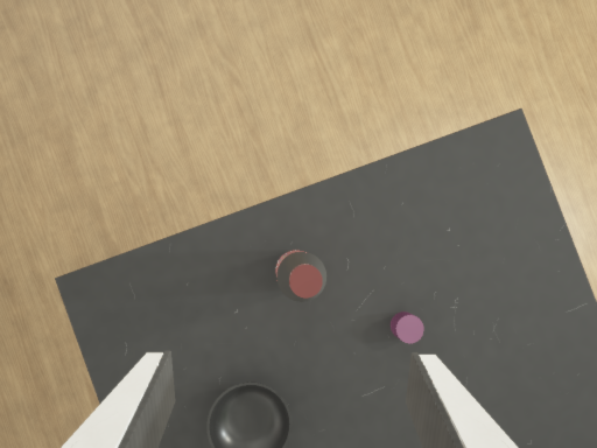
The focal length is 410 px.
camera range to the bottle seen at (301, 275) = 15 inches.
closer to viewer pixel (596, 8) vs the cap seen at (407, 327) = The cap seen at (407, 327).
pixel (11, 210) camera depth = 47 inches.
